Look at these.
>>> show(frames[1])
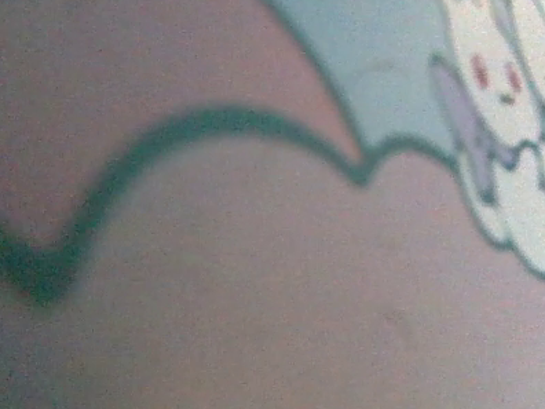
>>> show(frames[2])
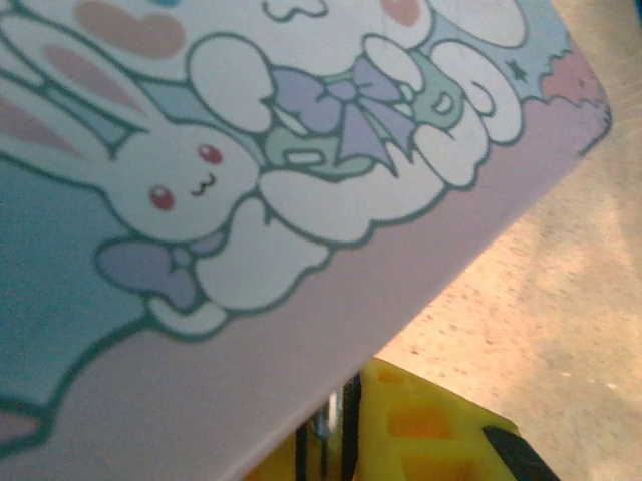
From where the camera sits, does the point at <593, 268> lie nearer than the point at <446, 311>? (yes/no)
No.
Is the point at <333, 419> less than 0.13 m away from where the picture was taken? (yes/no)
Yes.
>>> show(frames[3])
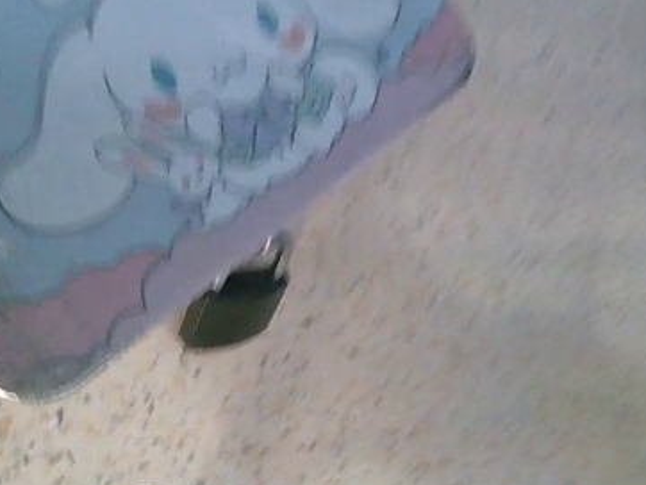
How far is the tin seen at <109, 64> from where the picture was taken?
0.16 m.
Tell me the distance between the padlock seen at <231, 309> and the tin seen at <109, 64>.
0.09 m.
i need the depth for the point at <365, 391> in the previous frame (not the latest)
0.07 m.
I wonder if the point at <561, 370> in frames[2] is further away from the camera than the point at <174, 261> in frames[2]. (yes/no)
Yes.
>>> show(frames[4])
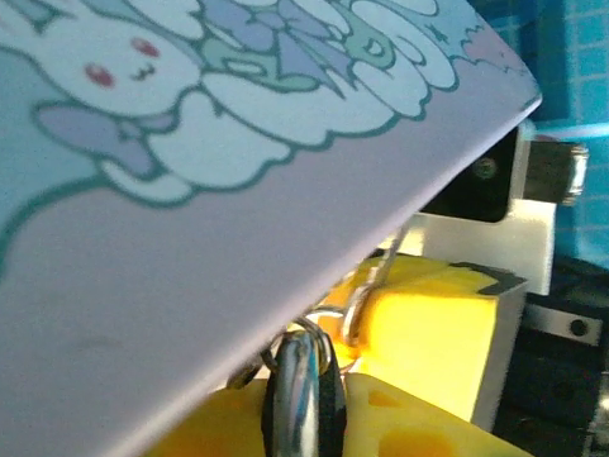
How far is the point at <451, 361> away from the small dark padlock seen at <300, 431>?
0.07 m.
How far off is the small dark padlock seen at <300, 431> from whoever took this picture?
0.06 m.
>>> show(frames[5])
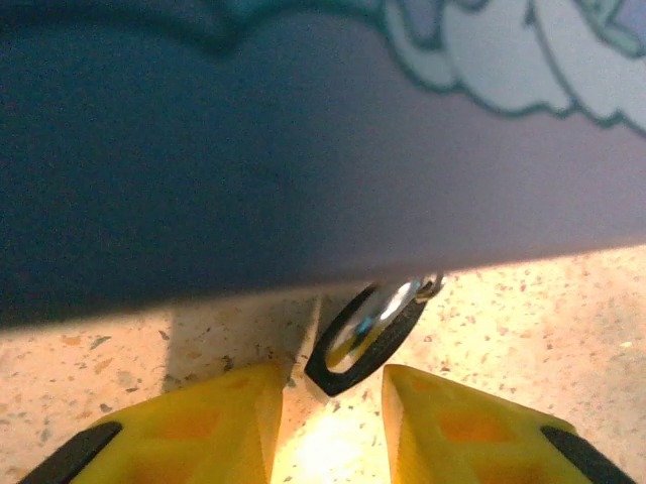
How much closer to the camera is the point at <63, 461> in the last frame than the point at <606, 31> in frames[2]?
0.36 m.
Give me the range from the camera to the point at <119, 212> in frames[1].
0.04 m.
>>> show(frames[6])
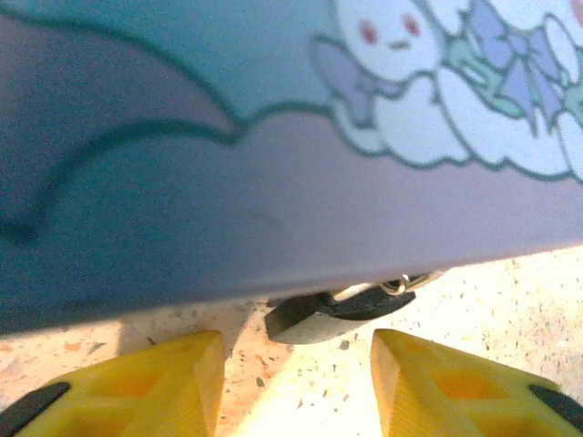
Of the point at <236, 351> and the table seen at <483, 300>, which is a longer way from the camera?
The table seen at <483, 300>.
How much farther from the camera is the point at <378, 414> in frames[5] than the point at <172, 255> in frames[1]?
0.07 m.
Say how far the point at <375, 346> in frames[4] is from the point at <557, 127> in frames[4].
0.59 m.
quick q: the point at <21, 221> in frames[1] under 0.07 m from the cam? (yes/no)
Yes.
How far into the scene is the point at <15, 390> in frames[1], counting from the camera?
0.03 m.
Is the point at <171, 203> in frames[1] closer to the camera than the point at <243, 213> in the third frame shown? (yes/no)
Yes.
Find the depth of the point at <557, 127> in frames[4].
0.60 m.
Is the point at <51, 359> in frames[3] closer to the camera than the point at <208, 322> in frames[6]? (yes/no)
No.
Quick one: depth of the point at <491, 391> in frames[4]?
0.14 m.
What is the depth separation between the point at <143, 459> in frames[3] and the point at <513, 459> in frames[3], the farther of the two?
0.09 m.
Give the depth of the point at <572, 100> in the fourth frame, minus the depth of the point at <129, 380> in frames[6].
0.52 m.
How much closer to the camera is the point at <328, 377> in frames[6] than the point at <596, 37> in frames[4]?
0.47 m.
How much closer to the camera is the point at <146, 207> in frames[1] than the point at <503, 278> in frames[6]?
0.12 m.
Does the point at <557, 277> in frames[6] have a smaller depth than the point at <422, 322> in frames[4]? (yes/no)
No.
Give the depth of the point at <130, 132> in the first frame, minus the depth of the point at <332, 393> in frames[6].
-0.07 m.
